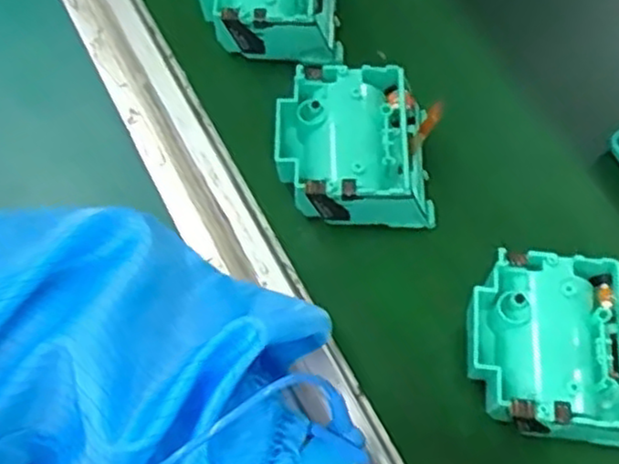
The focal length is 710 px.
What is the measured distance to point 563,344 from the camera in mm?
302

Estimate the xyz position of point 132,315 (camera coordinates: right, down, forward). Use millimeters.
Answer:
(-67, 32, 267)

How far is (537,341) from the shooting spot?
0.995ft

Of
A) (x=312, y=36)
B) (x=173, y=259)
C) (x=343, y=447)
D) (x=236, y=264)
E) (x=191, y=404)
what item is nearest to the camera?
(x=191, y=404)

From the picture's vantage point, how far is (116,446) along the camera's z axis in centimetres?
23.3

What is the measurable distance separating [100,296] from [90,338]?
0.063 ft

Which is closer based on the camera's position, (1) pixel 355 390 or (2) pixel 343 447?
(2) pixel 343 447

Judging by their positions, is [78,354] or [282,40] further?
[282,40]

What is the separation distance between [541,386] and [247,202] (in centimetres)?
16.9

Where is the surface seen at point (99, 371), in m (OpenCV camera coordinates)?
(-0.074, 0.049, 0.249)

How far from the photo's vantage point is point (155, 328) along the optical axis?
0.883ft

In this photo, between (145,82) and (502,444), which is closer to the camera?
(502,444)

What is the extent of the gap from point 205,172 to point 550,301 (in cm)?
18.5

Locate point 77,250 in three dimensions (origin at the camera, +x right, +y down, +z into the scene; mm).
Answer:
(-94, 8, 287)

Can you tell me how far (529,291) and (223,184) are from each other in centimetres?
16.4

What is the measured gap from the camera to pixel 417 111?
0.371 metres

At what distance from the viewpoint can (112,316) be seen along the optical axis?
0.261 metres

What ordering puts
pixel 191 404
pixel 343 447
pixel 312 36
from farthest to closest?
1. pixel 312 36
2. pixel 343 447
3. pixel 191 404

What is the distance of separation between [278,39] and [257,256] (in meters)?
0.123

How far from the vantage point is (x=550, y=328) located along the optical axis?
1.001 ft

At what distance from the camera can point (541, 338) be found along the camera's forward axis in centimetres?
30.4

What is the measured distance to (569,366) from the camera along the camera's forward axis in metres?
0.297
